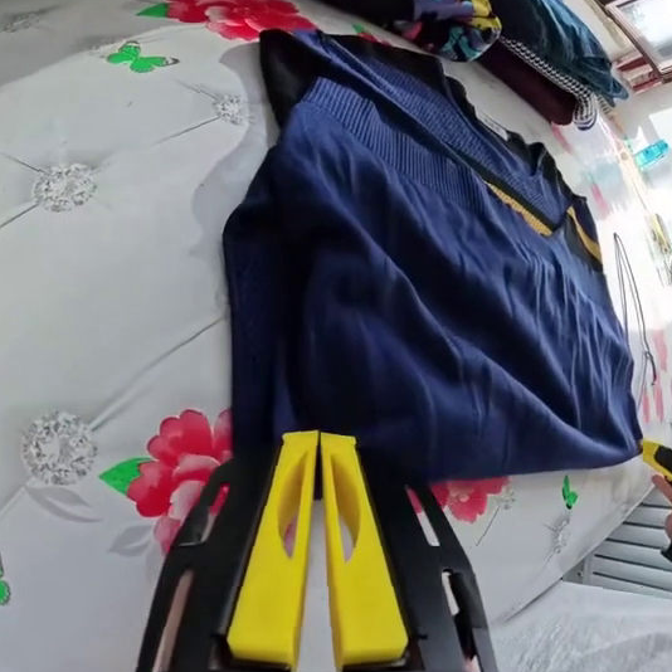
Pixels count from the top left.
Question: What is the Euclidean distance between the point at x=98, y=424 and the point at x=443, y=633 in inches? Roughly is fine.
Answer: Around 6 in.

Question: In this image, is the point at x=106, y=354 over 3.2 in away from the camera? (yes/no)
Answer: Yes.

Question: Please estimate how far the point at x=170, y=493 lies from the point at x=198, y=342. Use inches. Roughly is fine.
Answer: Straight line: 3 in.

